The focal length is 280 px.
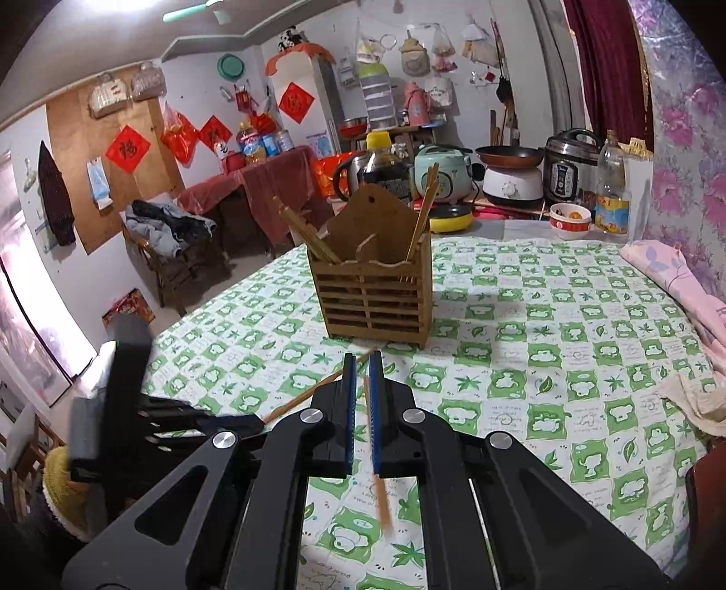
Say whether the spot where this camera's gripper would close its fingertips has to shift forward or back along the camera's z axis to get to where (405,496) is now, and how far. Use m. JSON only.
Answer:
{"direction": "forward", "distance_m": 0.055}

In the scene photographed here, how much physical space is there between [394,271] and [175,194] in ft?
8.33

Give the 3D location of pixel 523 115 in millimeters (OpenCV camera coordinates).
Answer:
(1226, -1343, 1573)

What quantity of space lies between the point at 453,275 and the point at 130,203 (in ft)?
7.98

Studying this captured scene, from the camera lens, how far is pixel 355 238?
1.235 ft

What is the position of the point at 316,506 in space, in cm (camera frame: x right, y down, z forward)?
(-4.0, 18.4, 18.4)

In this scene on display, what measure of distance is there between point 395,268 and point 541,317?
230 millimetres

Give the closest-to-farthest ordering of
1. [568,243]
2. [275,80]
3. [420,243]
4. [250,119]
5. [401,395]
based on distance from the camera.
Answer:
[401,395]
[420,243]
[568,243]
[275,80]
[250,119]

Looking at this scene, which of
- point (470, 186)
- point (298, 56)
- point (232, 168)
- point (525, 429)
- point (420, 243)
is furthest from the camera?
point (298, 56)

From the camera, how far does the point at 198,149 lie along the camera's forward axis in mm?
2089

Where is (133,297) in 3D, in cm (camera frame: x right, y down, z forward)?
(-179.5, 5.5, 163.5)

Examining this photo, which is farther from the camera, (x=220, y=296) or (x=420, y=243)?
(x=220, y=296)

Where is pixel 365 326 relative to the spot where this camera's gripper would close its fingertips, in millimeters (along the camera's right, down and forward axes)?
(1, 11, 242)

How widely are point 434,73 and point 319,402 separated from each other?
103.12 inches

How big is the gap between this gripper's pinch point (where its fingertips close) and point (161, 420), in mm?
184

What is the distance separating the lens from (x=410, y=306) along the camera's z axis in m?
0.33

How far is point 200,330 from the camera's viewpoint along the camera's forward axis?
0.47 m

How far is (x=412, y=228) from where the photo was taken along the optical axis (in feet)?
1.12

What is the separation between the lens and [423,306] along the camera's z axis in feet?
1.05

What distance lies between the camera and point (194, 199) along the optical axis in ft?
5.86

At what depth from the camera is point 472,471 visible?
0.197 ft

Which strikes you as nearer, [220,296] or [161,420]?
[161,420]

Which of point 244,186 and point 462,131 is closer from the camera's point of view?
point 244,186

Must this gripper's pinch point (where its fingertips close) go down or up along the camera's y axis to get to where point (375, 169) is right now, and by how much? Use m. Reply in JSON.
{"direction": "up", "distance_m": 0.196}

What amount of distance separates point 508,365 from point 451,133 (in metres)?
2.40

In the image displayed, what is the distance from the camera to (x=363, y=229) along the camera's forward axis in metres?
0.37

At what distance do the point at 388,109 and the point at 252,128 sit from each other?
1.06 metres
